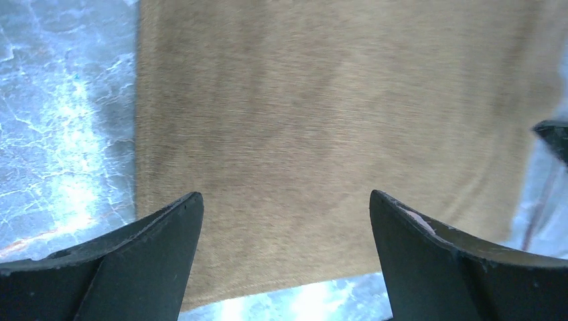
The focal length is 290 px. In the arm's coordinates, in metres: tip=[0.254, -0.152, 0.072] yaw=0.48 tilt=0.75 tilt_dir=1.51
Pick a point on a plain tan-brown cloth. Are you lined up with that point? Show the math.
Plain tan-brown cloth: pixel (318, 100)
Spot straight below the gripper: (245, 166)
Gap right in the image ≈ 0.059 m
Gap up in the image ≈ 0.045 m
Image right, in the arm's axes = (cos(yaw), sin(yaw)) = (cos(0.48), sin(0.48)) = (0.887, 0.462)
Image up, in the arm's axes = (-sin(yaw), cos(yaw)) = (-0.462, 0.887)
Move = gap right × image right + gap up × image up = 0.059 × (0.887, 0.462) + 0.045 × (-0.462, 0.887) = (0.032, 0.067) m
Goal = tip + move = (0.254, -0.152) + (0.032, 0.067) = (0.286, -0.085) m
Length of the move = √(0.032² + 0.067²) = 0.074 m
Lined up (within 0.02 m)? 0.074 ≥ 0.02, so no
